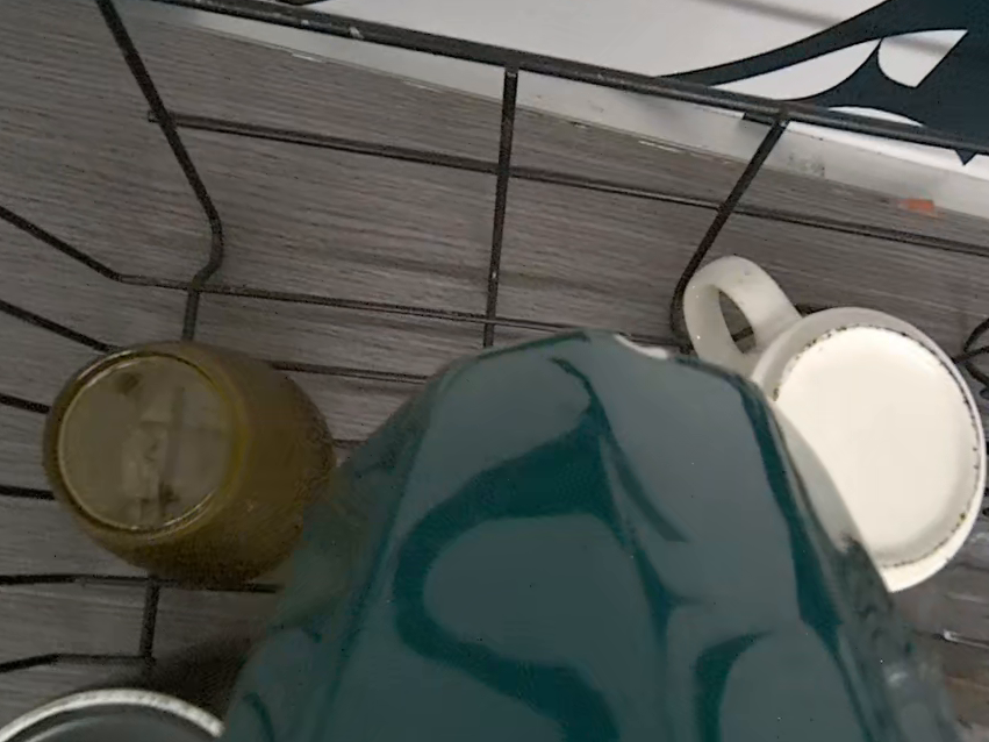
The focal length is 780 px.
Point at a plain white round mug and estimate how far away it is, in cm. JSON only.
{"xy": [860, 386], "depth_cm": 23.1}
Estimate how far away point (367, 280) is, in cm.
32.3
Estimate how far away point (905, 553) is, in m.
0.23
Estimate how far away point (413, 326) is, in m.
0.32
